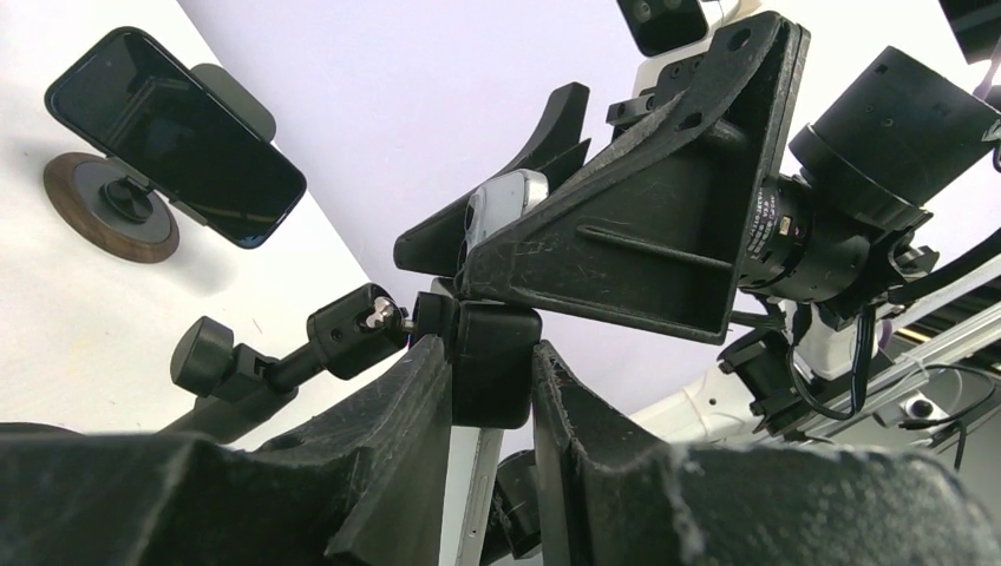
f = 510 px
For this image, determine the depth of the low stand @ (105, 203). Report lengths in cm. 35.7 cm
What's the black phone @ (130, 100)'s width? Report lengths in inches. 2.8 in
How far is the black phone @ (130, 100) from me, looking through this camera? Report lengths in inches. 12.4 in
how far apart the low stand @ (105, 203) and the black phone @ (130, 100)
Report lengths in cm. 8.5 cm
